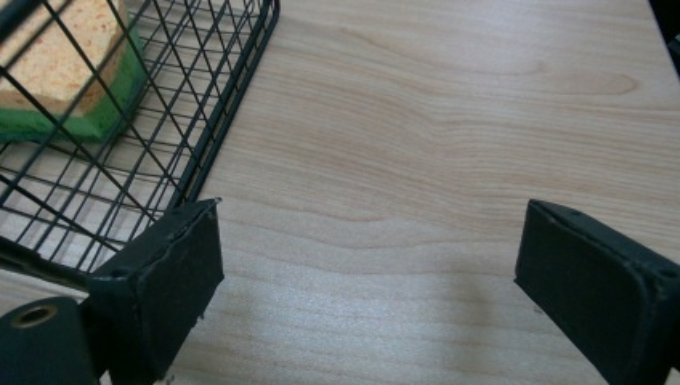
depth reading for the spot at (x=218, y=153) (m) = 0.132
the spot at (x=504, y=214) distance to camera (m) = 0.126
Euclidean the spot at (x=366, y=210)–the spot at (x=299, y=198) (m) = 0.024
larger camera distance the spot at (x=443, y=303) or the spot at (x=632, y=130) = spot at (x=632, y=130)
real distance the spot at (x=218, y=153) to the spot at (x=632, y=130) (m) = 0.172
